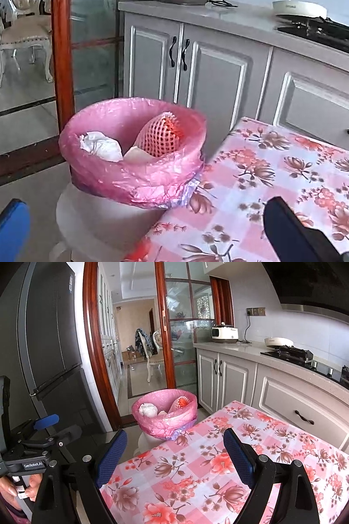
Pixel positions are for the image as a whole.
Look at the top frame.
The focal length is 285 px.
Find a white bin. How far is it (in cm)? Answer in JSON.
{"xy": [103, 224], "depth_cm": 47.9}
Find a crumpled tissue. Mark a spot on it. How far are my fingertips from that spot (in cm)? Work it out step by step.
Where the fingertips would meet: at (147, 196), depth ≈ 13.1 cm
Crumpled tissue: at (100, 145), depth ≈ 44.7 cm
Forward = object depth − fingertip depth = 44.7 − 13.1 = 31.6 cm
Right of the fingertips ≈ -7.5 cm
Down from the fingertips ≈ 0.2 cm
Distance = √(forward² + right² + down²) = √(31.6² + (-7.5)² + 0.2²) = 32.5 cm
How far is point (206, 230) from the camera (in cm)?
38.3
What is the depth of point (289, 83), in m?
0.796
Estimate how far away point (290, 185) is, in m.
0.468
